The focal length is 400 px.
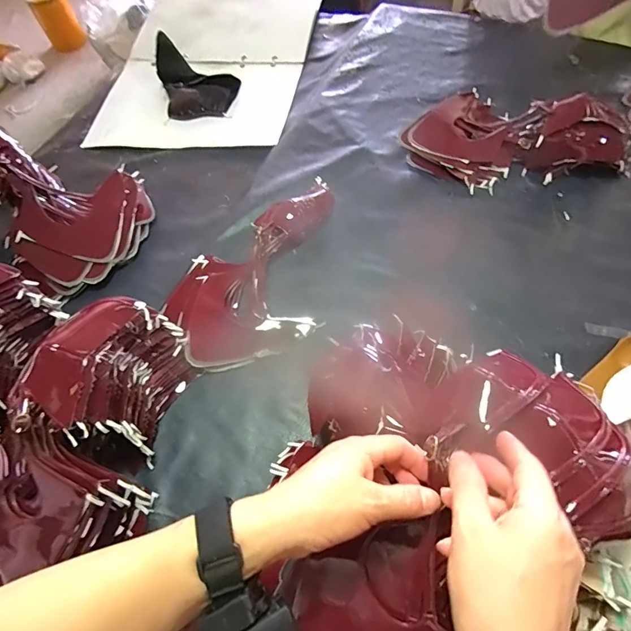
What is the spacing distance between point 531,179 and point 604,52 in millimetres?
400

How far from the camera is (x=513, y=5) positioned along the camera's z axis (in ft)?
2.830

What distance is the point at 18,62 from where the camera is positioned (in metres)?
2.018

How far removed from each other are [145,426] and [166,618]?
0.306 m

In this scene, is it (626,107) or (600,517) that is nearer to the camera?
(600,517)

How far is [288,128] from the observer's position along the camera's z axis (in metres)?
0.803

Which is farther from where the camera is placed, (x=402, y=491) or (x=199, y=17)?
(x=199, y=17)

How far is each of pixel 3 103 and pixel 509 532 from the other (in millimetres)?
2772

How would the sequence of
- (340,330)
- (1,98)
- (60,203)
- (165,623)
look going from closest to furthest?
(165,623), (340,330), (60,203), (1,98)

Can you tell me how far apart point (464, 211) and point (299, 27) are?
74.1cm

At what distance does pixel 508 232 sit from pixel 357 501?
0.558m

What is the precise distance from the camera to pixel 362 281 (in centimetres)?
63.4

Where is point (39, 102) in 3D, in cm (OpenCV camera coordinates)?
(-142.2, -110.1, 206.9)

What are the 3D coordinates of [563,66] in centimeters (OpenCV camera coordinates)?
(50.8, -51.0, 82.1)

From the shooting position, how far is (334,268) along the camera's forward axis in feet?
2.100

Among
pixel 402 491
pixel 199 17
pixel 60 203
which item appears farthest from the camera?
pixel 199 17

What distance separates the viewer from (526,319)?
59.9 centimetres

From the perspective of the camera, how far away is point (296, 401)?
0.569m

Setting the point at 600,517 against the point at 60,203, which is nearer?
the point at 600,517

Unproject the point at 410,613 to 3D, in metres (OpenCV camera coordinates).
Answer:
(0.079, 0.249, 0.335)

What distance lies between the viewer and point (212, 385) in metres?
0.578

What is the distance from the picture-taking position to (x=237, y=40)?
105.7 cm

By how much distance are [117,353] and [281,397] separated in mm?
225
